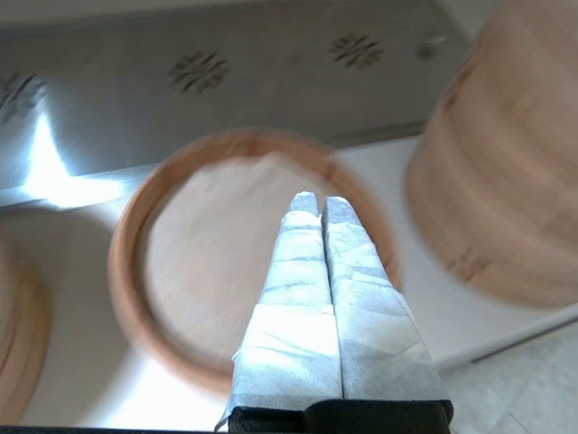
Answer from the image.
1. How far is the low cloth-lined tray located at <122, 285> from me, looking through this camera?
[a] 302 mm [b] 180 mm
a
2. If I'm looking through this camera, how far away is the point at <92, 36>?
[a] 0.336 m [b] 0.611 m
b
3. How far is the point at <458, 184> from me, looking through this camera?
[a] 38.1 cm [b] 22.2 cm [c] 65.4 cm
a
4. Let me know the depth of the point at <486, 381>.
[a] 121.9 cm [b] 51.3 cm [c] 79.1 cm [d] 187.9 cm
a
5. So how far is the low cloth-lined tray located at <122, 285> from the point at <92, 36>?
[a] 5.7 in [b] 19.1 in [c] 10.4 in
b
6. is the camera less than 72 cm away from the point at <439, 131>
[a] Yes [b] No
a
